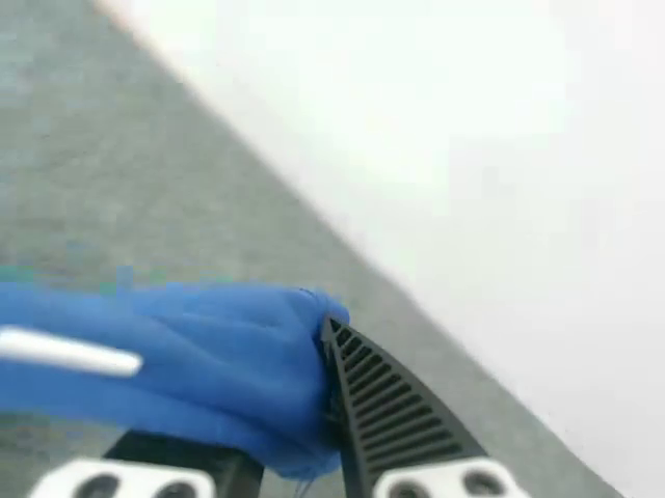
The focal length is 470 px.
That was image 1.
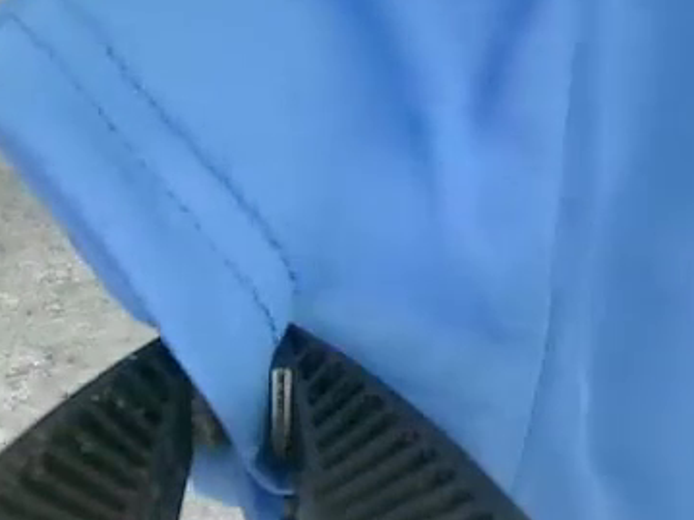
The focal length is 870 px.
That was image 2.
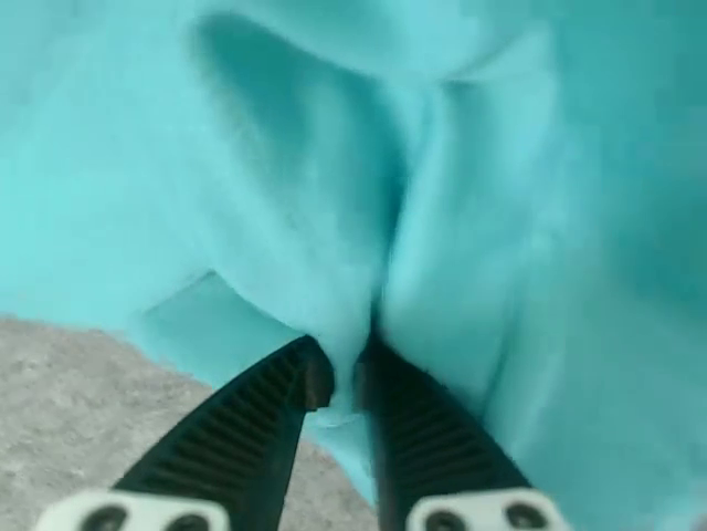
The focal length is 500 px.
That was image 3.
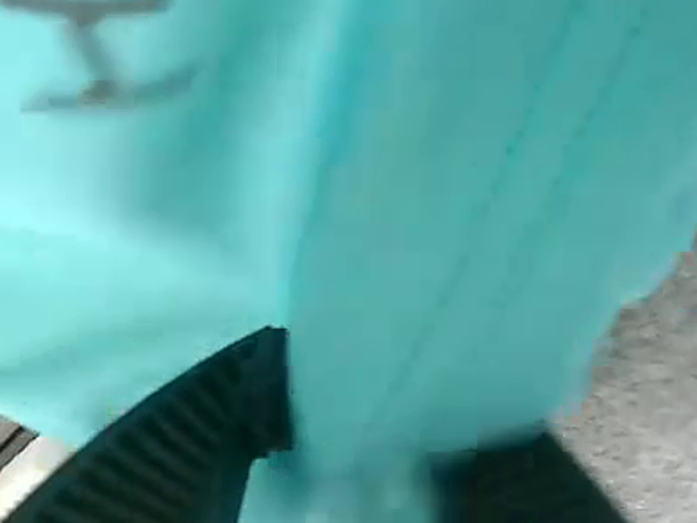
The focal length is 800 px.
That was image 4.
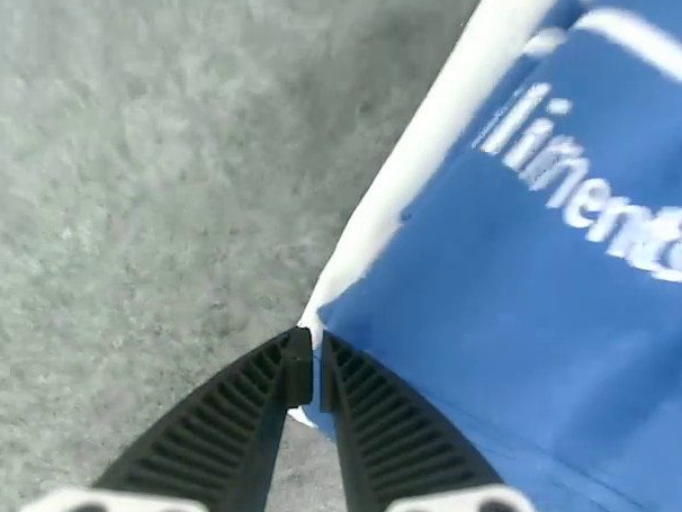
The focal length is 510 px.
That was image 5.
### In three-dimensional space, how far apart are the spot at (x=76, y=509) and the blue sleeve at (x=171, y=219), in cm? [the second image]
4.9 cm.

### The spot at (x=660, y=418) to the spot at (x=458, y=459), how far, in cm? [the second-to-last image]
9.3 cm.

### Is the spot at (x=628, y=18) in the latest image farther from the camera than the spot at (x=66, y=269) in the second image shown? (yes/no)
No.

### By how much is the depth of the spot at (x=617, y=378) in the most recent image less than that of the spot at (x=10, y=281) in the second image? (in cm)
2.9 cm.

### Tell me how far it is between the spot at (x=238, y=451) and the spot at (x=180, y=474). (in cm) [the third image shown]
1.0 cm.

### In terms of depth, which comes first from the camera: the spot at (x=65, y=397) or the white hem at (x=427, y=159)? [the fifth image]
The white hem at (x=427, y=159).

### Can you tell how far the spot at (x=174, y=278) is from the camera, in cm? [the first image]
35.9 cm.

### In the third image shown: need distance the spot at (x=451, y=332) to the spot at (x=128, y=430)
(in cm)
10.6 cm.

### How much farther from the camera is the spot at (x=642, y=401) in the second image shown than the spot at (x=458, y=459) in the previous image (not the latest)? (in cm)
7.1 cm.

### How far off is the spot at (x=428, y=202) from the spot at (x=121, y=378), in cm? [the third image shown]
10.2 cm.

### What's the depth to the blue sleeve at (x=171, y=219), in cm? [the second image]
12.9 cm.

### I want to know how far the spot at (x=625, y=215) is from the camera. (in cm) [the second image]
16.0 cm.

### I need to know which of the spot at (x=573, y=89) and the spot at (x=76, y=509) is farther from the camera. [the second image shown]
The spot at (x=573, y=89).

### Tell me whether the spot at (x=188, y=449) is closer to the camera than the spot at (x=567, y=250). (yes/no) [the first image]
Yes.

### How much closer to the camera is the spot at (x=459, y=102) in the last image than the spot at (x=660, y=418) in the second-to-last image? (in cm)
4.1 cm.

